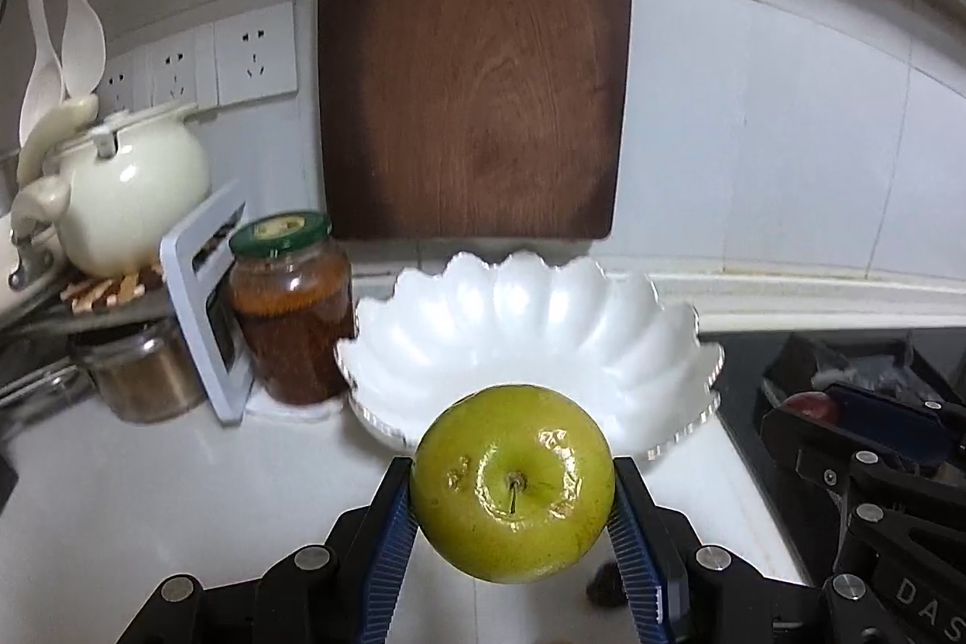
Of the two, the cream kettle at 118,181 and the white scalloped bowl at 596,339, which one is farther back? The white scalloped bowl
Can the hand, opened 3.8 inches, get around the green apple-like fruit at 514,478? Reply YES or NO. YES
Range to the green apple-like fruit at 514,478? 3.7 inches
